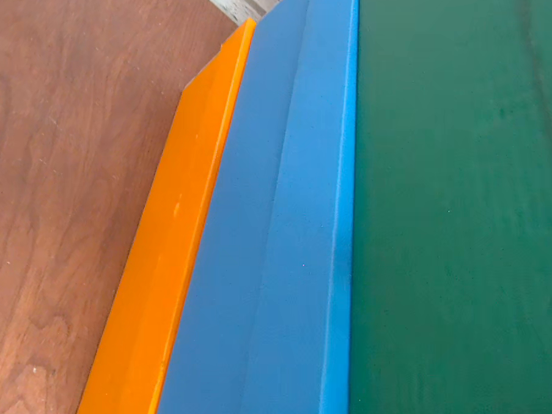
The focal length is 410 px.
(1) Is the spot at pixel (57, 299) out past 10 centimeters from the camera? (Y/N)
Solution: Y
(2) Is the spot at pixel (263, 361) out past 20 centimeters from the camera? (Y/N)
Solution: N
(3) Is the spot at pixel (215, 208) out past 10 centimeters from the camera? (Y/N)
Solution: Y
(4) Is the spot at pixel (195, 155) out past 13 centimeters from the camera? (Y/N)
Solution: Y
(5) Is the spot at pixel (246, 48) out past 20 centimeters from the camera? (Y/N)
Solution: Y
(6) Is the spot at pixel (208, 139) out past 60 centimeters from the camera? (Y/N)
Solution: N
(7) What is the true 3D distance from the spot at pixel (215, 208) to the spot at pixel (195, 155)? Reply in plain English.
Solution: ~7.3 centimeters
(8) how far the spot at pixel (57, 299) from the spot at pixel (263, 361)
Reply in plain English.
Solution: Just about 21.2 centimeters.
